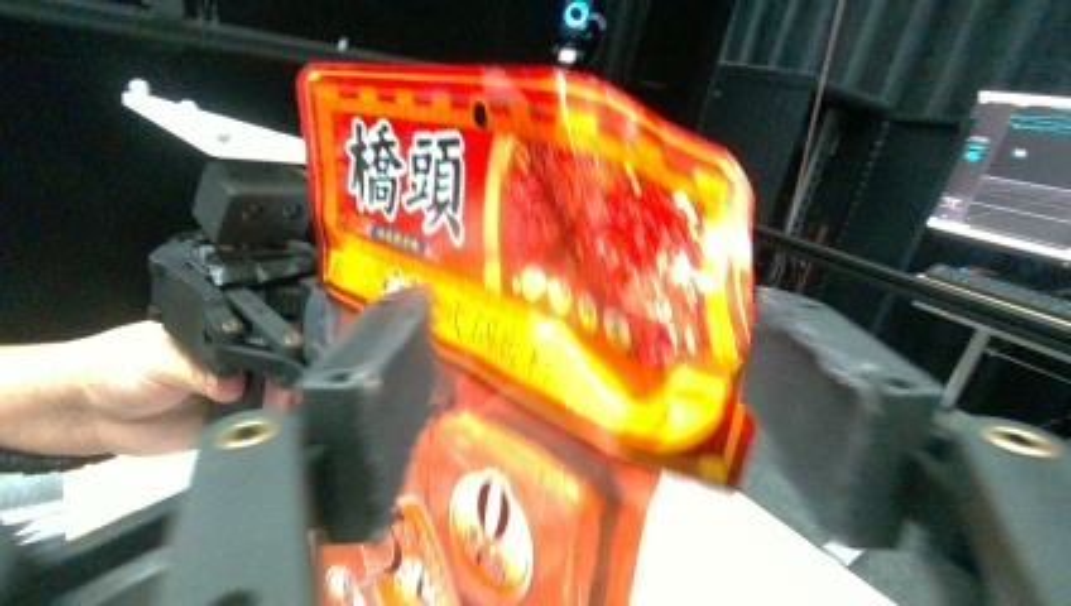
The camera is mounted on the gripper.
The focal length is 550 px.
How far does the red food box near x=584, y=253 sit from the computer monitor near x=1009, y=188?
From the computer monitor near x=1009, y=188 to the red food box near x=584, y=253 it is 163.1 cm.
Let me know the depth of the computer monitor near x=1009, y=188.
The camera's distance to the computer monitor near x=1009, y=188 comes out to 130.6 cm.
